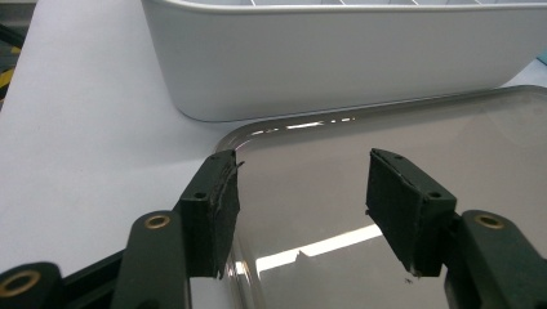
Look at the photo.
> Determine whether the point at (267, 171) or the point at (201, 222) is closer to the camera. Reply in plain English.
The point at (201, 222) is nearer the lens.
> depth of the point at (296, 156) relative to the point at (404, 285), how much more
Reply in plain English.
It's 1.6 in farther away.
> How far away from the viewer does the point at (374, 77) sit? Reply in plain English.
The depth is 7.2 in.
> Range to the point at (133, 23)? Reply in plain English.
Its depth is about 9.5 in.
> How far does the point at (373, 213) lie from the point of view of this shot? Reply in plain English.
About 3.9 in.
